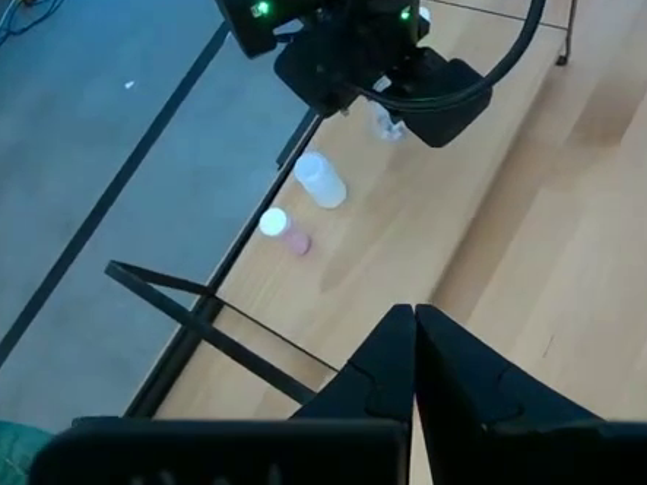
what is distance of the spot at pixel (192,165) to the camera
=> 184.6 cm from the camera.
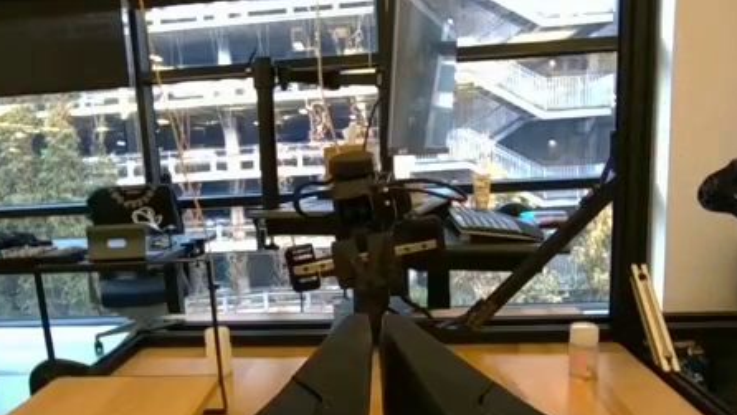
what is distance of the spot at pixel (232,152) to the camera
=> 307.3 cm from the camera.
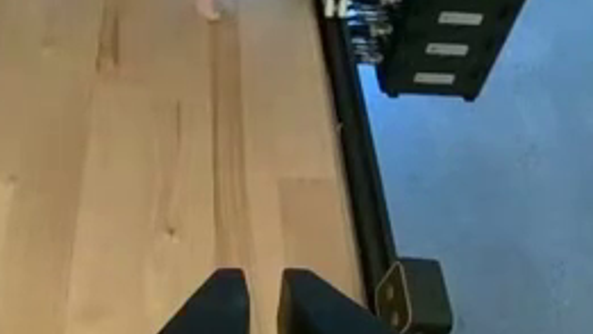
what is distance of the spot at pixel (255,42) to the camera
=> 64.7 cm from the camera.
